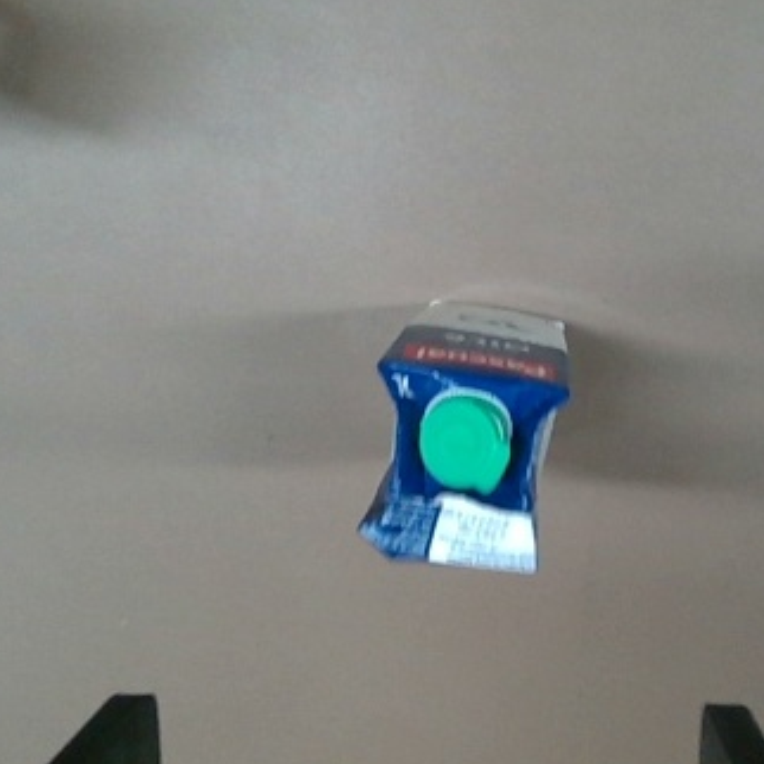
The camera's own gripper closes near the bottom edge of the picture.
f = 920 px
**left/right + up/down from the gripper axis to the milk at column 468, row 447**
right 0.3 cm and up 3.4 cm

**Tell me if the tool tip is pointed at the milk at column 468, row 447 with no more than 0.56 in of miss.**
no

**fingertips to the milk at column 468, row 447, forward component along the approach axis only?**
around 15.9 cm

